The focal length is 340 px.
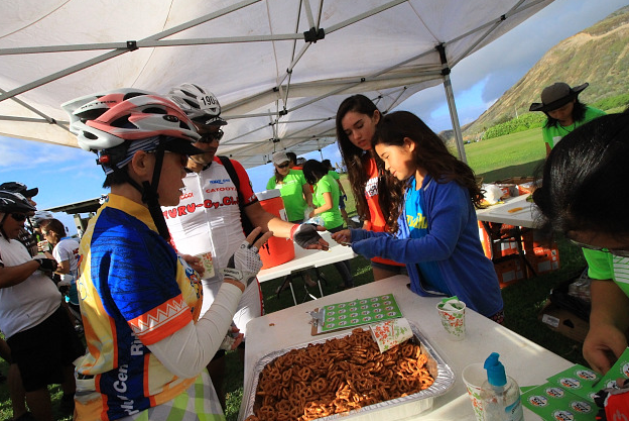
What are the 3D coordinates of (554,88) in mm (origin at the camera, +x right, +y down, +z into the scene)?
(2728, -1379, 4070)

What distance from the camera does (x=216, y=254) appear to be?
2.55 meters

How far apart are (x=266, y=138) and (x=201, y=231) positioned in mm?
9472

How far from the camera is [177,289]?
1.15 m

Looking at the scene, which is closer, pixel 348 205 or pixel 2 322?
pixel 2 322

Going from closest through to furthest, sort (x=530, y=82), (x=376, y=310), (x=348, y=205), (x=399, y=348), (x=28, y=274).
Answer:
(x=399, y=348) → (x=376, y=310) → (x=28, y=274) → (x=348, y=205) → (x=530, y=82)

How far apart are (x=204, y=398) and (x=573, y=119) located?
4.88 m

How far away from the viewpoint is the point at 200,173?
8.30 feet

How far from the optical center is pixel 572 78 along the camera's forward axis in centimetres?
2164

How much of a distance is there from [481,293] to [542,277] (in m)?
3.66

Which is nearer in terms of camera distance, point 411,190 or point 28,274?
point 411,190

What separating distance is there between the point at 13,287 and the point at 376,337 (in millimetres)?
3592

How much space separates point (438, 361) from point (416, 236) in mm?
924

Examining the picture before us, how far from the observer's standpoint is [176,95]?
7.40 feet

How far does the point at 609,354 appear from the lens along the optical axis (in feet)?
4.59

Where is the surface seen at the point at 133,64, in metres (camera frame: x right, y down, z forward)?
(-2.29, -1.83, 4.25)

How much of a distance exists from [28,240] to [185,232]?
286 centimetres

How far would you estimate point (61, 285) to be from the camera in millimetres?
4114

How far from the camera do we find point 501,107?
25260 millimetres

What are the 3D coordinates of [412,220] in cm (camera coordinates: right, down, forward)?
(61, 7, 217)

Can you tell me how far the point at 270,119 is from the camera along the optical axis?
970 centimetres

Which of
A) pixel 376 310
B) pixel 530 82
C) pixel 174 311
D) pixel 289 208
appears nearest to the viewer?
pixel 174 311

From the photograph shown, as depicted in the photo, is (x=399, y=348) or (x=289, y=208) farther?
(x=289, y=208)
